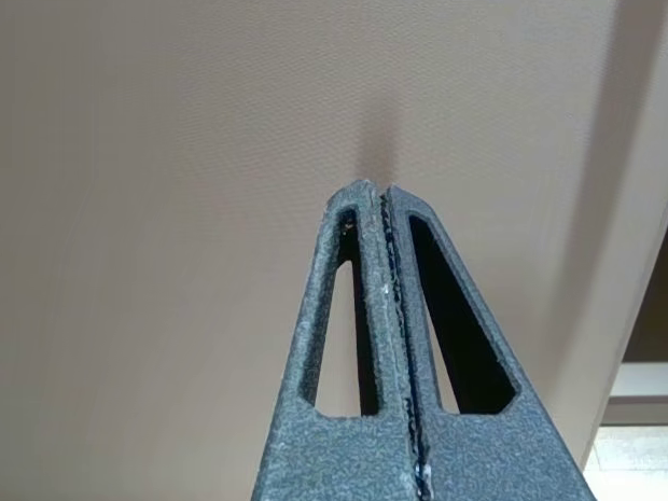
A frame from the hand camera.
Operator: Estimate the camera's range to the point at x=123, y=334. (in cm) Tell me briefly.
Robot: The point at x=123, y=334 is at a depth of 62.8 cm.
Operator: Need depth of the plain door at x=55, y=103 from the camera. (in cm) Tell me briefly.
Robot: The distance between the lens and the plain door at x=55, y=103 is 47.0 cm.
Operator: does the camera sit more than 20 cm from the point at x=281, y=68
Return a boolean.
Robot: true
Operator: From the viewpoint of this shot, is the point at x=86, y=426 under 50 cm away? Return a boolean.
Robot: false
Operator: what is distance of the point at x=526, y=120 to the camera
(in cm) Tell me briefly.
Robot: In camera coordinates, the point at x=526, y=120 has a depth of 48.9 cm.
